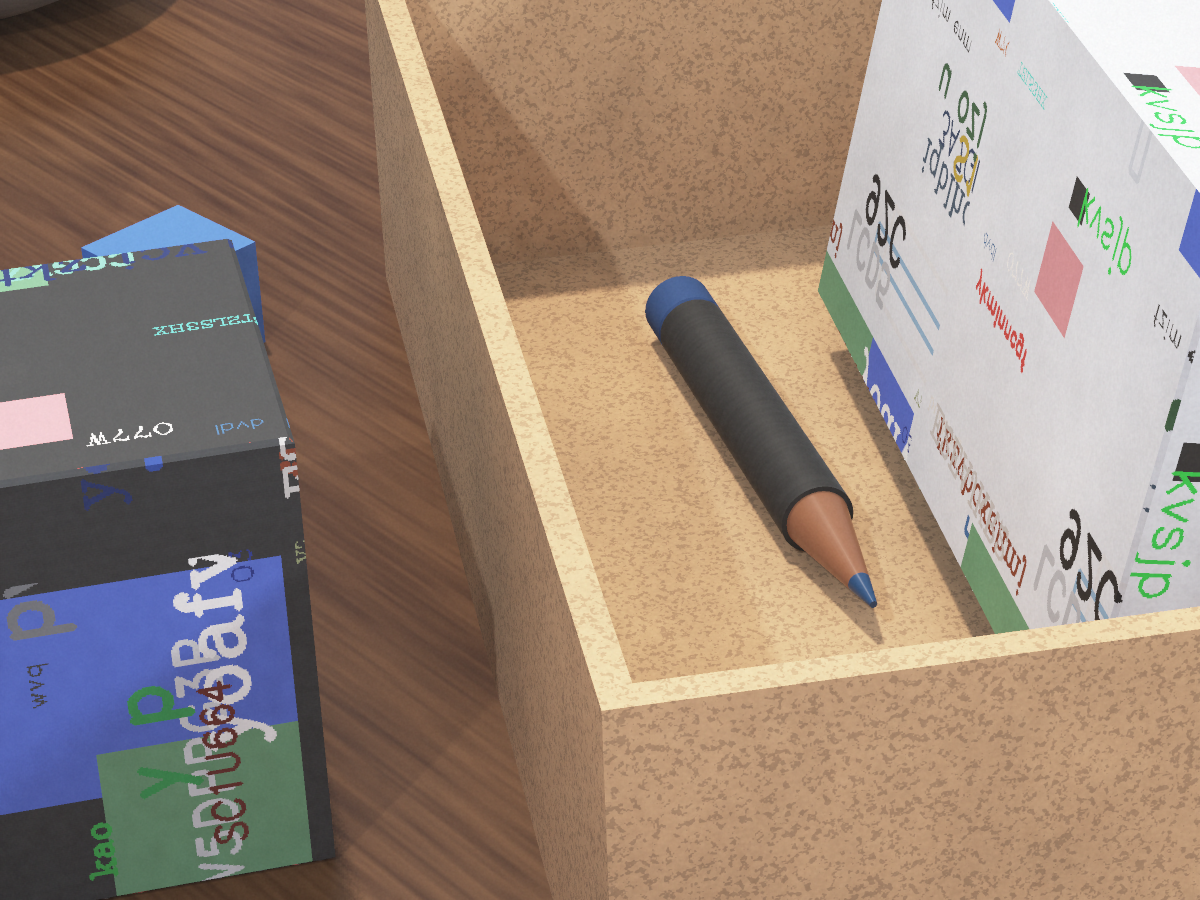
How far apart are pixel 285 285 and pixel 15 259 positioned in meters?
0.061

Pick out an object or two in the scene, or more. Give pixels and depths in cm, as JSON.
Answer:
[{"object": "marker", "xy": [759, 430], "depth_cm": 56.0}]

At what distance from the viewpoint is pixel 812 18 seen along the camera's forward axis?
24.76 inches

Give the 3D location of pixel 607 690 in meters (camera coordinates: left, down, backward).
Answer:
(-0.001, 0.031, -0.393)

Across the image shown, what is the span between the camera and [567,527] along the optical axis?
1.397 feet

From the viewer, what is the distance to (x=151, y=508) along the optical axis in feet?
1.454

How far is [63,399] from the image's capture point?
45.4 cm

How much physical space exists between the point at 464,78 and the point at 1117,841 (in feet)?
0.854

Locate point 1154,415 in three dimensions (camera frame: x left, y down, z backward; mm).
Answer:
(-80, -5, -446)

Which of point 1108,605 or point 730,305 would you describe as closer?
point 1108,605

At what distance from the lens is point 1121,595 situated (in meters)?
0.456

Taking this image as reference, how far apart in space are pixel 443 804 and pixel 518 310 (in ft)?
0.517

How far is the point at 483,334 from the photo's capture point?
47.3cm

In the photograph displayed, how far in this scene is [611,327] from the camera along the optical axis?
62.0cm

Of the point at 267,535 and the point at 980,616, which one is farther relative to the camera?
the point at 980,616

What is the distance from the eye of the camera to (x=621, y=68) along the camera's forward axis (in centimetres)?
62.7

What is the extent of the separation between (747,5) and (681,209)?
1.84 inches

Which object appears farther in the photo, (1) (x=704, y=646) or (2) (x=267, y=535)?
(1) (x=704, y=646)
